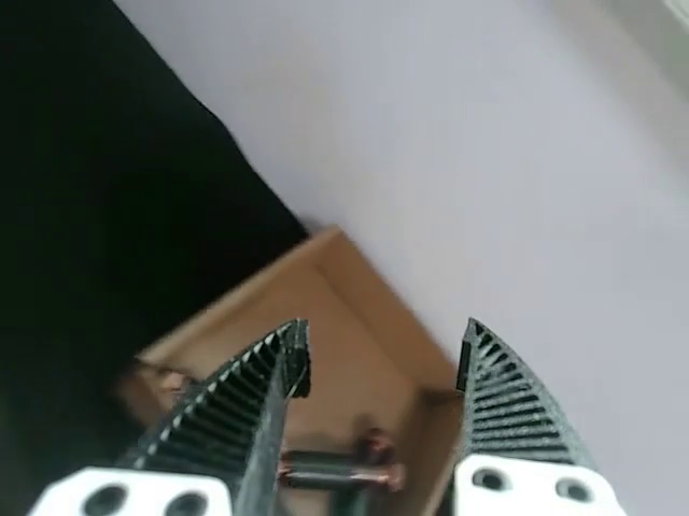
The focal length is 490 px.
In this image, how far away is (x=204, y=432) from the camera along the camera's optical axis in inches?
3.50

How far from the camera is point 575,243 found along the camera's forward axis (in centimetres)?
27.5

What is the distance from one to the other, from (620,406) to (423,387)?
0.403 ft

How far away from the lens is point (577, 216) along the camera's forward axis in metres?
0.267

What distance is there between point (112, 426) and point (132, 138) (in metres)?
0.189

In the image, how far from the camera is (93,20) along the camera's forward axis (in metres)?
0.362

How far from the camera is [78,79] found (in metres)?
0.333

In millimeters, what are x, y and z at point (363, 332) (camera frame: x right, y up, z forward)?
(15, -58, 340)

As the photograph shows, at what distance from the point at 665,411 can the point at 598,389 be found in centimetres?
3.8

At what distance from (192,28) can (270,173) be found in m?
0.112

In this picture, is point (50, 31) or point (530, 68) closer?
point (530, 68)

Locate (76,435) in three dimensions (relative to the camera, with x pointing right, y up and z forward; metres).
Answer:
(-0.121, -0.086, 0.225)

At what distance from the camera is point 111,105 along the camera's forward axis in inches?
13.22

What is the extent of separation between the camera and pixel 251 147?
364 millimetres

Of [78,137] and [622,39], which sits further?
[78,137]

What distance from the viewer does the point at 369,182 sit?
0.326m

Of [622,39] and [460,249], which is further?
[460,249]

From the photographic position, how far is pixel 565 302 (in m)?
0.296

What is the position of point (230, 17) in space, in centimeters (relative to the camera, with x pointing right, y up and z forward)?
(-7.2, 15.2, 32.1)

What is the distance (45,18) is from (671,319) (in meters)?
0.440

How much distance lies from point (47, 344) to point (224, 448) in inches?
7.75
